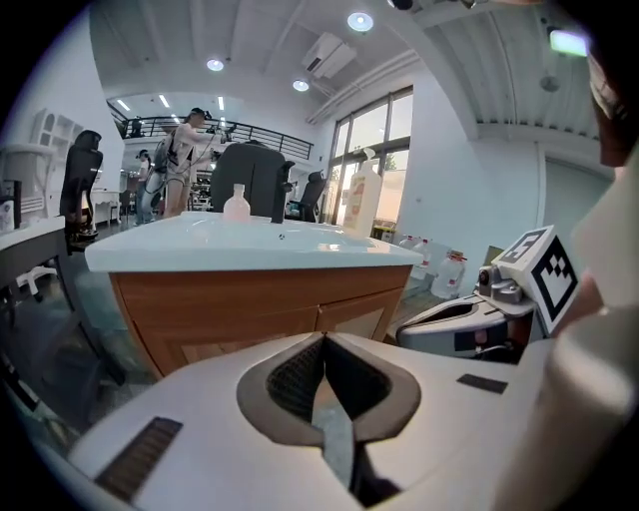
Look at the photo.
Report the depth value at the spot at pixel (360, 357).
0.07 metres
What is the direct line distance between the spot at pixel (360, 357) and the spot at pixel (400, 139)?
4.20 metres
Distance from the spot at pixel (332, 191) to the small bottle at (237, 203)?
5.11 metres
